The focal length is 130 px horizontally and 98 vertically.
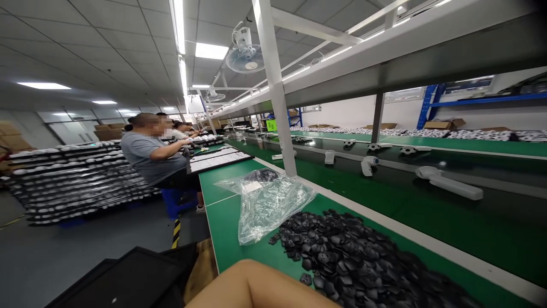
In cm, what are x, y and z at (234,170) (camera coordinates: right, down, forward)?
(-25.1, 14.8, 77.5)

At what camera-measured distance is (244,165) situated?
0.85 m

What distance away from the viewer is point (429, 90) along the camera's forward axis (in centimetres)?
189.6

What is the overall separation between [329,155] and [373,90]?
65.4 centimetres

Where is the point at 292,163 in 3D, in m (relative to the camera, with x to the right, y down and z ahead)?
(0.064, 0.071, 0.585)

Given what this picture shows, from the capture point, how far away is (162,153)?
99.7cm

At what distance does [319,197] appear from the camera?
43.2 centimetres

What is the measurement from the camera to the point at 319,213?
0.37 metres

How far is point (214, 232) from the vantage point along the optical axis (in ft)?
1.15

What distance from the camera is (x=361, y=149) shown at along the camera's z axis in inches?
40.11

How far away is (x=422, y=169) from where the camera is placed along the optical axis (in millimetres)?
499

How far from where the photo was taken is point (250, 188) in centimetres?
52.1

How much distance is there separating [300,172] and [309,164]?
0.381 feet

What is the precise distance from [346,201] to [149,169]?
149.8cm

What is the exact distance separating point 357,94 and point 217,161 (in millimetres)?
1148

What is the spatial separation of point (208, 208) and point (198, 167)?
0.55m

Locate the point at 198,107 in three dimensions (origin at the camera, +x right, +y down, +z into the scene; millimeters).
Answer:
(-1108, -813, 1858)

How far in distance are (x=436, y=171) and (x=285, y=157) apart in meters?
0.54
